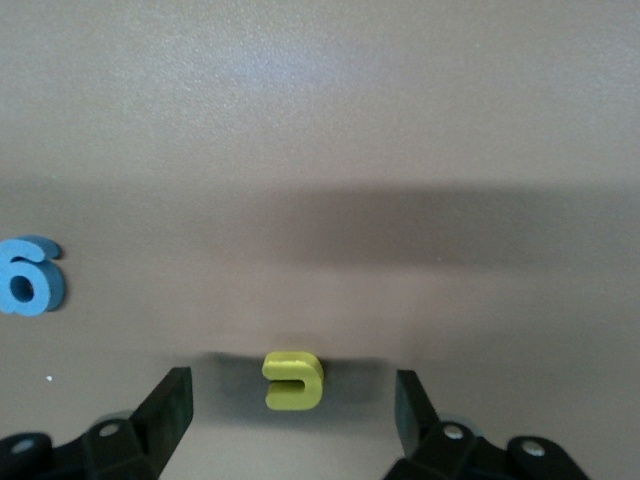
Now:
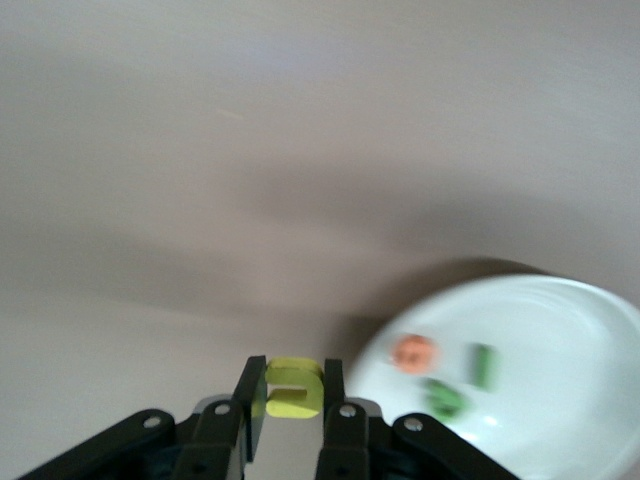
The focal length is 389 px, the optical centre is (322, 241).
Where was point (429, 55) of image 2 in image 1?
out of view
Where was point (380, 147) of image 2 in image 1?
out of view
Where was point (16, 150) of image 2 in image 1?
[515, 153]
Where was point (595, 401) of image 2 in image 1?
out of view
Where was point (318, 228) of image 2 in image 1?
out of view
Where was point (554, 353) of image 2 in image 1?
out of view
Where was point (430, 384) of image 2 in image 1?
out of view
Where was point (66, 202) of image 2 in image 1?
[581, 215]
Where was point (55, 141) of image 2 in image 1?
[575, 124]
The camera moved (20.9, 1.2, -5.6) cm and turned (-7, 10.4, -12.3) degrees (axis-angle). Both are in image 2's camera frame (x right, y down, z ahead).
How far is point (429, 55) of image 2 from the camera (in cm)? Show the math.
In image 1: out of view, so can't triangulate
Depth ≈ 19.0 cm
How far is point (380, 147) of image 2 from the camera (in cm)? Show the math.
In image 1: out of view, so can't triangulate
Depth ≈ 20.5 cm
